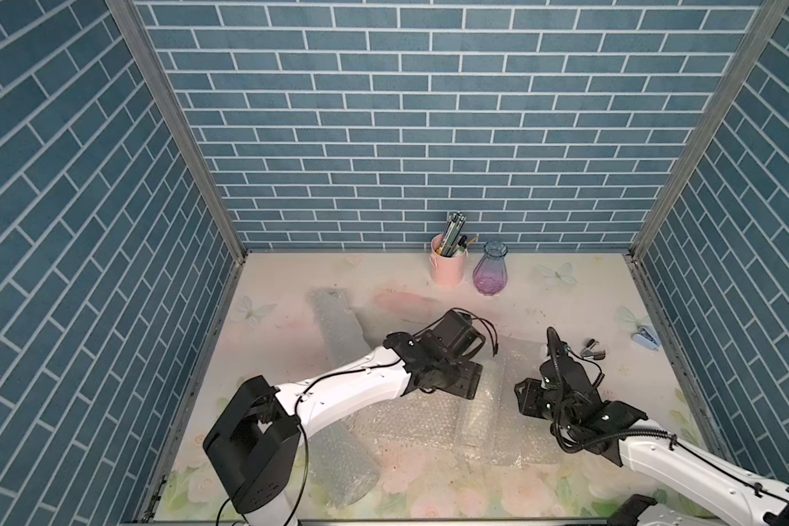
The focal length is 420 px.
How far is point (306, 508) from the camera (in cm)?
80.6
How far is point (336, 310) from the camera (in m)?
1.023
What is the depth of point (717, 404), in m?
0.945
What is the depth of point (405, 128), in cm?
97.4
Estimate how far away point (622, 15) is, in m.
0.805
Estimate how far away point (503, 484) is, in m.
0.829
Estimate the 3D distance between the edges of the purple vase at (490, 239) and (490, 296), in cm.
15.5
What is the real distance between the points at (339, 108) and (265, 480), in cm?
78.7
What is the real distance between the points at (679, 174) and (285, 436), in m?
1.090
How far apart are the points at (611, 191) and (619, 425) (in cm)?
71.9
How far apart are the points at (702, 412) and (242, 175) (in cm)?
126.3
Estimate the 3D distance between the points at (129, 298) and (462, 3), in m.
0.841
